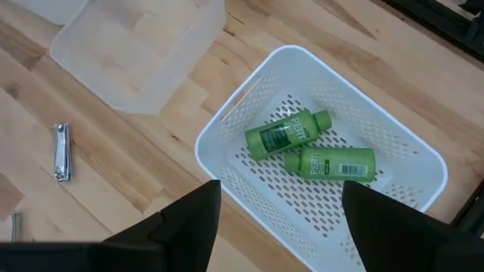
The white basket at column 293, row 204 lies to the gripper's right.
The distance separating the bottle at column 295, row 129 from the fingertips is 0.19 m.
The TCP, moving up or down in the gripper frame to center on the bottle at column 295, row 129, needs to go 0.03 m down.
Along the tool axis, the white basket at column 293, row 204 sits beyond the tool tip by 0.17 m.
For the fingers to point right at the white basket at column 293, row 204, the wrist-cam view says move down.
